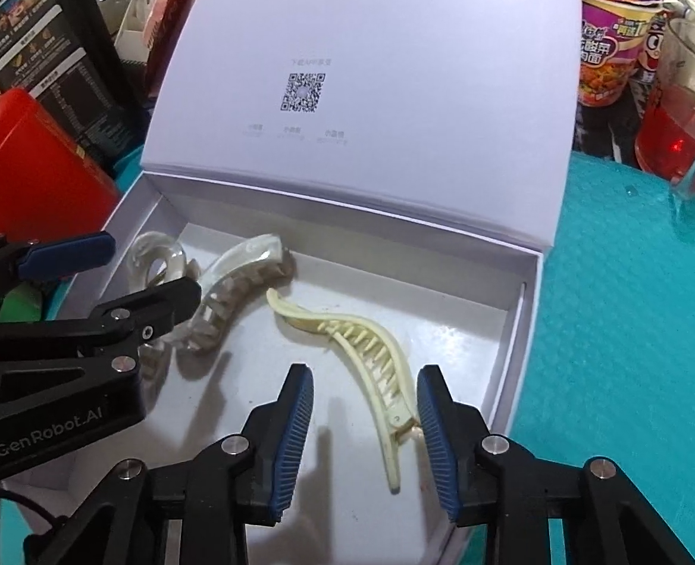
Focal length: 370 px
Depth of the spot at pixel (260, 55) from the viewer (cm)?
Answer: ~15.2 cm
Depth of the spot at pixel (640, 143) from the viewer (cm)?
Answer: ~18.3 cm
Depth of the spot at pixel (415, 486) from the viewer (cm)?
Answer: ~13.9 cm
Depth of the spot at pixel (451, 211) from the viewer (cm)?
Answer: ~12.5 cm
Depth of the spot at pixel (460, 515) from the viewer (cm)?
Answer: ~6.4 cm
